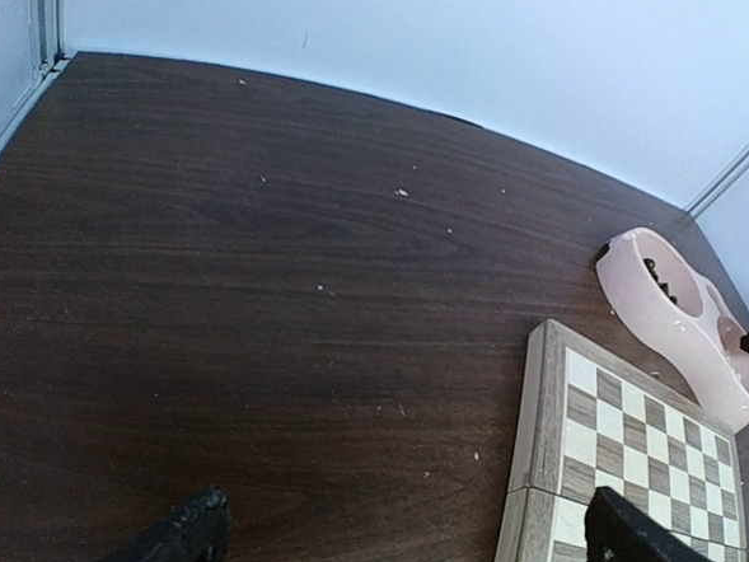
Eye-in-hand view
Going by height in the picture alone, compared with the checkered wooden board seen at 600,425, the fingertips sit lower.
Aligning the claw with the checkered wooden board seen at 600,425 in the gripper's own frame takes 14.2cm to the right and 11.8cm down.
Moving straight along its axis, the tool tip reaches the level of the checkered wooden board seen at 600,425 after 15.8cm.
